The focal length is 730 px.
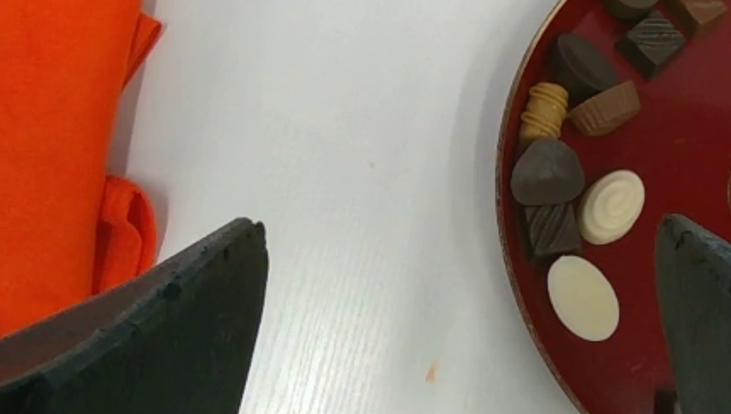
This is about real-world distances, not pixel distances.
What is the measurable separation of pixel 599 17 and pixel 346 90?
135 millimetres

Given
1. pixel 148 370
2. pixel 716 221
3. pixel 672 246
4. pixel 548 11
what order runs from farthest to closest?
pixel 548 11 > pixel 716 221 > pixel 672 246 > pixel 148 370

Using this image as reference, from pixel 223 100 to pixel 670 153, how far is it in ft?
0.738

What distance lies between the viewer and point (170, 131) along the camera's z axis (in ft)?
1.236

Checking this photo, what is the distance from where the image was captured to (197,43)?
38.4 centimetres

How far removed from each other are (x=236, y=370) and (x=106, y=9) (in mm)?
286

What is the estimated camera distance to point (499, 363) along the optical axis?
0.341m

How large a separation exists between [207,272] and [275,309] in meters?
0.241

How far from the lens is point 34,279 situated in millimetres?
350

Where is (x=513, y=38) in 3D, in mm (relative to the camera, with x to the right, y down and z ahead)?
(76, -87, 368)

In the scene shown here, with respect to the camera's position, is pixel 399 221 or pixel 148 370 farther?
pixel 399 221

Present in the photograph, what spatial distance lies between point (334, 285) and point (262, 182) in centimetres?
6.2

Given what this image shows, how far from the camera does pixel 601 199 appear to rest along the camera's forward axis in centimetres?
33.2

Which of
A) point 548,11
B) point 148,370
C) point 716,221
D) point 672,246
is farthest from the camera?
point 548,11

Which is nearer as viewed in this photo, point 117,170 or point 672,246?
point 672,246

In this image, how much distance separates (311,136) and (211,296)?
0.830ft

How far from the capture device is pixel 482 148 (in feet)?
1.180

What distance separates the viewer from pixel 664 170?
13.57 inches

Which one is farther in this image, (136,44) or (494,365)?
(136,44)

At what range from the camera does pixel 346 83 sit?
372mm

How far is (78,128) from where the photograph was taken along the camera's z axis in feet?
1.178

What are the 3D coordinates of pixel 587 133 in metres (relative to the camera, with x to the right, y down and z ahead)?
(0.106, -0.035, 0.340)

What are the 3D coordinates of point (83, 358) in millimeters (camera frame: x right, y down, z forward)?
(-30, 16, 86)
